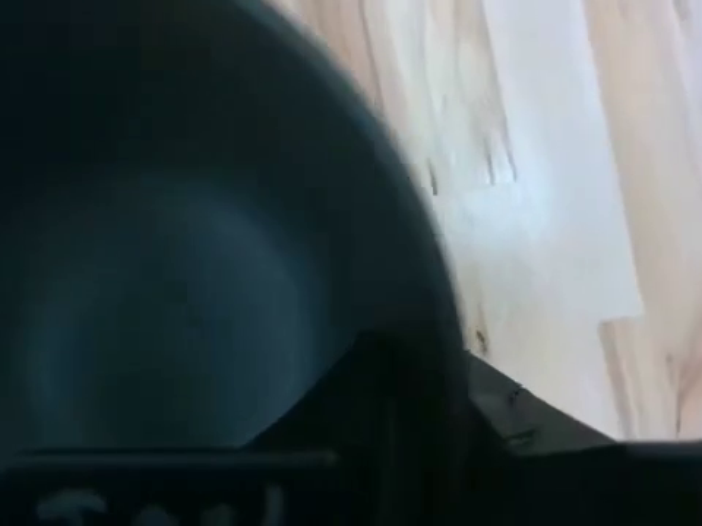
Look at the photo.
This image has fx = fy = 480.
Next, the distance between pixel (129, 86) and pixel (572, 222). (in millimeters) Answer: It's about 185 millimeters.
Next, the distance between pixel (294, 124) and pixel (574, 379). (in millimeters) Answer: It's about 169 millimeters.
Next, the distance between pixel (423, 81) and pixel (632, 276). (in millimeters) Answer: It's about 131 millimeters.
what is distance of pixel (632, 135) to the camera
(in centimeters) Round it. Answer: Close to 21 centimeters.
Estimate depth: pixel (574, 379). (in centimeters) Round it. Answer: I'd say 21 centimeters.
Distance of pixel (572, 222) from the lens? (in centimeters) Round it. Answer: Looks like 22 centimeters.
